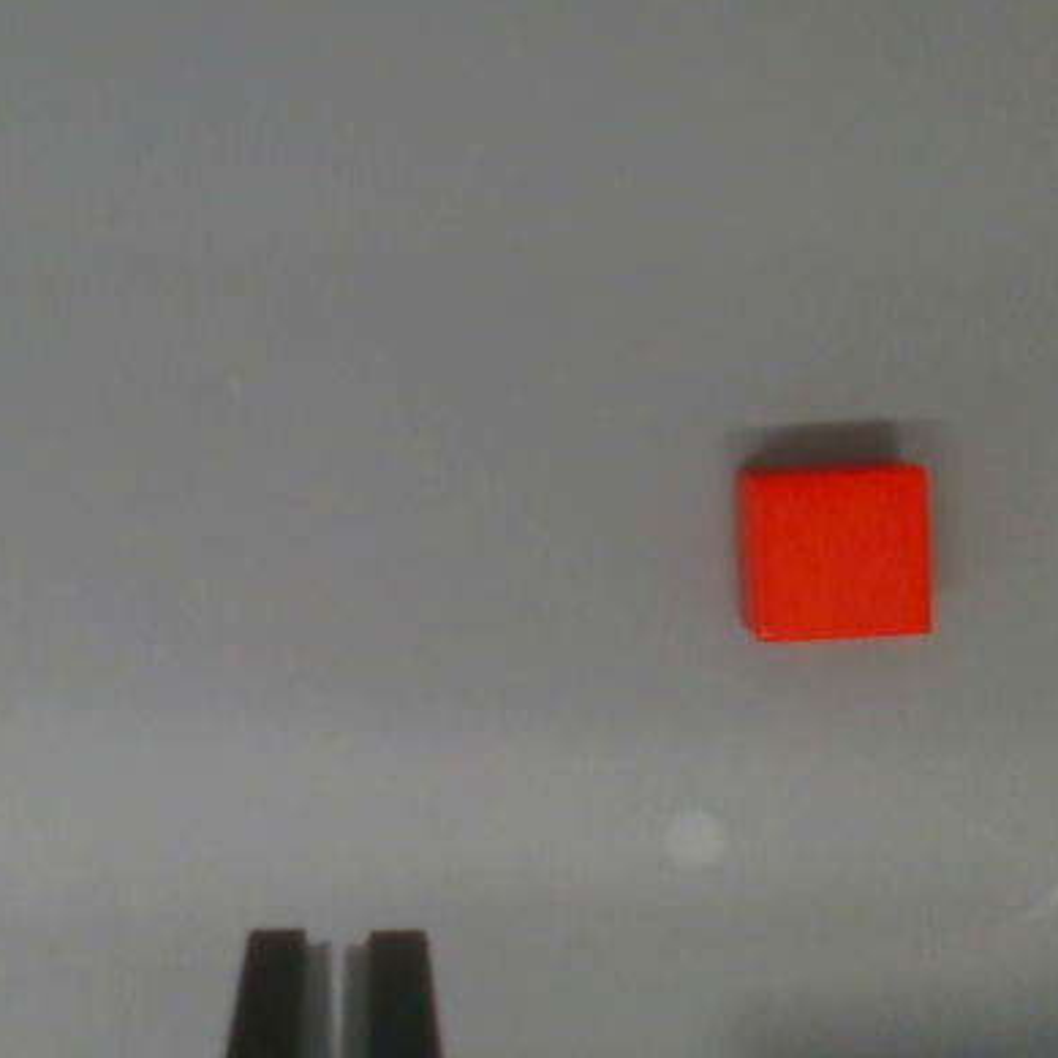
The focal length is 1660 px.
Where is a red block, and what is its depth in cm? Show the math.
Position in the image: (836, 539)
Opposite edges: (743, 557), (928, 548)
Size in the image = √((928 − 743)² + (557 − 548)²) = 185 px
Actual size ≈ 4.7 cm
Distance = focal length × actual size ÷ size in the image = 1660 × 4.7 ÷ 185 = 42.2 cm
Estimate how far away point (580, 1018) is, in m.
0.464
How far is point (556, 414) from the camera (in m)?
0.450
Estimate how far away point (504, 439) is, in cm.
45.1
